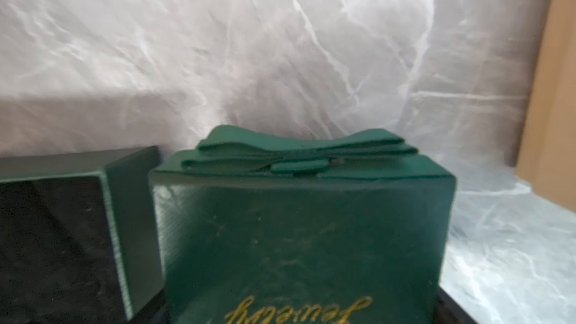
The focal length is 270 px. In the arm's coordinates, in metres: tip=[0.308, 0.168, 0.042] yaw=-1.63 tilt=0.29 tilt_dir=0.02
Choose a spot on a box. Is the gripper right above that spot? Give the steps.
Box: at (302, 230)
Where the gripper would land: (302, 296)
Offset right in the picture: about 0.000 m
Offset up in the picture: about 0.031 m
Picture right, in the arm's axes = (cos(yaw), sin(yaw)) = (cos(-1.63), sin(-1.63)) = (-0.059, -0.998)
Picture up, in the arm's axes = (-sin(yaw), cos(yaw)) = (0.998, -0.059)
Move = offset right * picture right + offset up * picture up = 0.000 * (-0.059, -0.998) + 0.031 * (0.998, -0.059) = (0.031, -0.002) m
Goal = tip + move = (0.308, 0.168) + (0.031, -0.002) = (0.339, 0.166) m
Length of the move = sqrt(0.031^2 + (-0.002)^2) = 0.031 m
Lined up (within 0.02 m)? 0.031 >= 0.02, so no
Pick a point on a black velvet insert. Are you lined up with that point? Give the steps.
Black velvet insert: at (20, 239)
Where the gripper would land: (302, 296)
Offset right in the picture: about -0.107 m
Offset up in the picture: about 0.014 m
Picture right, in the arm's axes = (cos(yaw), sin(yaw)) = (cos(-1.63), sin(-1.63)) = (-0.059, -0.998)
Picture up, in the arm's axes = (-sin(yaw), cos(yaw)) = (0.998, -0.059)
Move = offset right * picture right + offset up * picture up = -0.107 * (-0.059, -0.998) + 0.014 * (0.998, -0.059) = (0.020, 0.106) m
Goal = tip + move = (0.308, 0.168) + (0.020, 0.106) = (0.328, 0.274) m
Length of the move = sqrt(0.020^2 + 0.106^2) = 0.108 m
Lined up (within 0.02 m)? 0.108 >= 0.02, so no
